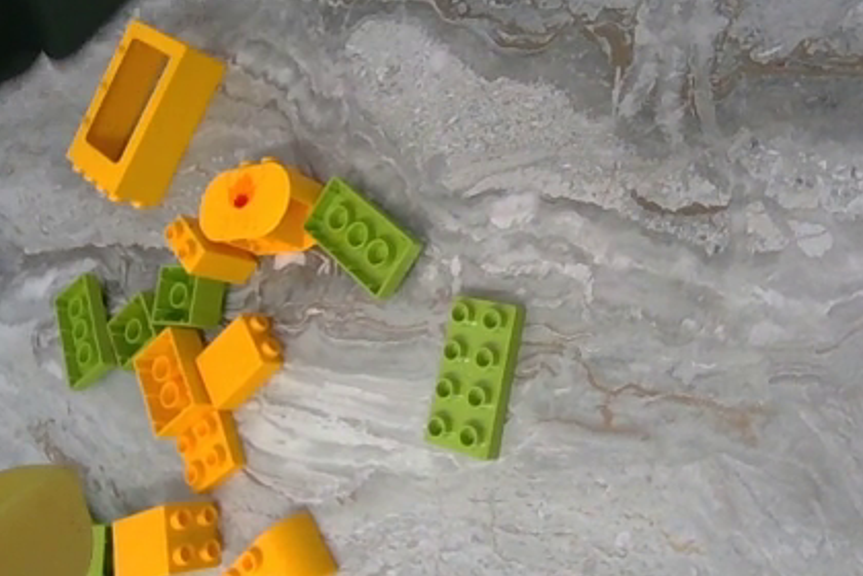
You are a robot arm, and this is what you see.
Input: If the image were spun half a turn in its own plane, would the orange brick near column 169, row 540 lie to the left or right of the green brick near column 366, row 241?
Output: Right
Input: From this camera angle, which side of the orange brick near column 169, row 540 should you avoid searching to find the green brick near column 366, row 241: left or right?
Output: Left
